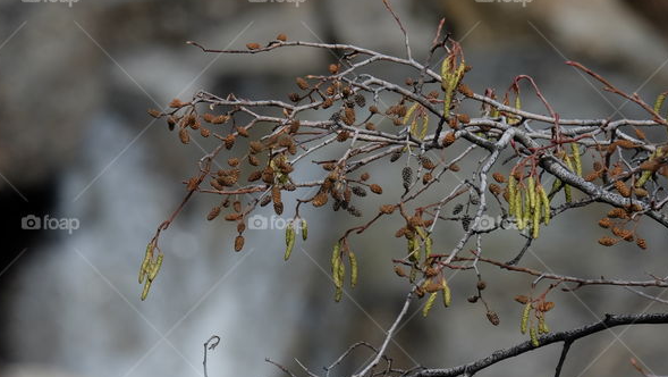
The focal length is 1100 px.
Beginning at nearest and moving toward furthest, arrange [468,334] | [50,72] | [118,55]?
[468,334] < [50,72] < [118,55]

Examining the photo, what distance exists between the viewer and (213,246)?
36.0 ft

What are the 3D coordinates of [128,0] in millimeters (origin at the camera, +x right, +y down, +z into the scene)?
(-2531, -2318, 13429)

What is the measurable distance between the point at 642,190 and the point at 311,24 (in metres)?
10.9

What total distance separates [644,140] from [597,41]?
9.46 meters

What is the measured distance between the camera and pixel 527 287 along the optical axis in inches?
332

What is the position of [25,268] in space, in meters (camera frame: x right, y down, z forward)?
(-3.05, 0.79, 10.70)

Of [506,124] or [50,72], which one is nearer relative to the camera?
[506,124]

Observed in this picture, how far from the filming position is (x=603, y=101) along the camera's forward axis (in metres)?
9.96

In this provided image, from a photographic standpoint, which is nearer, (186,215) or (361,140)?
(361,140)

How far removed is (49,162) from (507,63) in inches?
178

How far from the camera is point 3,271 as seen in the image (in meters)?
10.7

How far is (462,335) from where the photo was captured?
8282mm

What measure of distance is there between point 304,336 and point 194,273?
1734mm

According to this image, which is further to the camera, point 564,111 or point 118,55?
point 118,55

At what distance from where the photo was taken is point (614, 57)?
463 inches

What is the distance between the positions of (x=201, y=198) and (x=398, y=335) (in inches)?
132

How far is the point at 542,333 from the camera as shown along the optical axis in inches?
105

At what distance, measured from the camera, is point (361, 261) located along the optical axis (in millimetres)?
8873

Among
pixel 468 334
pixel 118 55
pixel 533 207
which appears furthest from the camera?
pixel 118 55

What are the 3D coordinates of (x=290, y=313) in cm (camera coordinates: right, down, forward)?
(-39, 113, 989)

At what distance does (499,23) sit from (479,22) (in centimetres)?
22

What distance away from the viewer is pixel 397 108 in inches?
99.1
